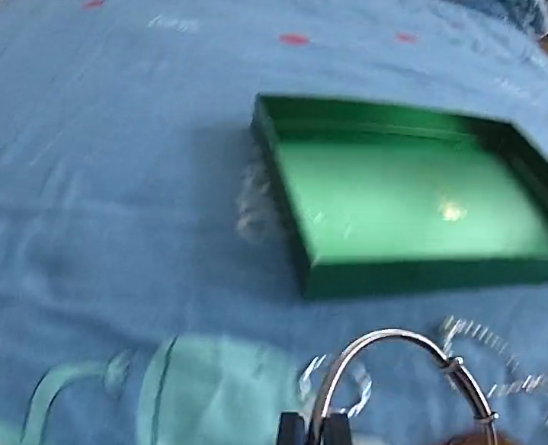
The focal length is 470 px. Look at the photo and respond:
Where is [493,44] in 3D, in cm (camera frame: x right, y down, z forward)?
(48.5, -42.8, 93.7)

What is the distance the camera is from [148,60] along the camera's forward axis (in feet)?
1.767

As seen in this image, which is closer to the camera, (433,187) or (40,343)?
(40,343)

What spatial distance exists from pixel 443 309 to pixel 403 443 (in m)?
0.103

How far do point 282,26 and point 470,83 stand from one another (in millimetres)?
305

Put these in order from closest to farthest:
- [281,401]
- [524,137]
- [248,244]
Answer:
[281,401], [248,244], [524,137]

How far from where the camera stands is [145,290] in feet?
0.919

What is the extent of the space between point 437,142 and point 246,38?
1.041 feet

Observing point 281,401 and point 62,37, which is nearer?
point 281,401

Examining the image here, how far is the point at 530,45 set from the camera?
1091 millimetres

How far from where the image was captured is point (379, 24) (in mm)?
819

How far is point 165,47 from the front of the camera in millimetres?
576

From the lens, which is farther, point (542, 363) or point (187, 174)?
point (187, 174)

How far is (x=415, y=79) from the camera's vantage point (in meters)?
0.619

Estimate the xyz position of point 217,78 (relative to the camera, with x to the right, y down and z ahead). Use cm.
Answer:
(-6.5, -16.5, 51.3)

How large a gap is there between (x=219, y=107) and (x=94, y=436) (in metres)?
0.336

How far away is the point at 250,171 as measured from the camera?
0.381 metres

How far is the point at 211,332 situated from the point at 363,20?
745mm

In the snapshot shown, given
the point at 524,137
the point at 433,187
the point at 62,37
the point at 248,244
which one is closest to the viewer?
the point at 248,244

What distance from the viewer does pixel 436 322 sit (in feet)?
0.949

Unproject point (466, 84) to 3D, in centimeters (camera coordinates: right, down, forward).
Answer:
(28.9, -22.4, 66.1)

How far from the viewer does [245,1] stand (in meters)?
0.796

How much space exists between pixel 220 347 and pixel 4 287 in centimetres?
15.2
